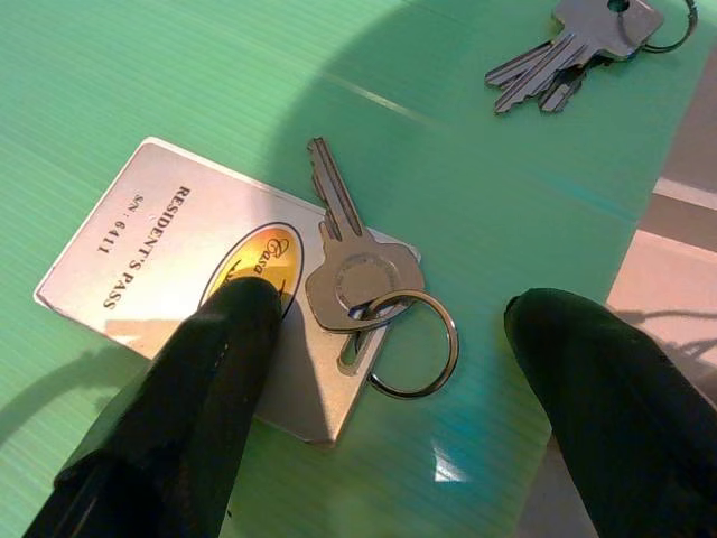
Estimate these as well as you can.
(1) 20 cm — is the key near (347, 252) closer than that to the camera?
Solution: Yep
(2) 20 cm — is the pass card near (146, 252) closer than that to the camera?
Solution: Yep
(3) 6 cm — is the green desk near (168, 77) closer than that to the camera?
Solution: Nope
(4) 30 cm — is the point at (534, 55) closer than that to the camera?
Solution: Yep
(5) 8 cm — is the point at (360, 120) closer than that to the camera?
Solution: Nope
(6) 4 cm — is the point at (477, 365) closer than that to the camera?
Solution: Nope
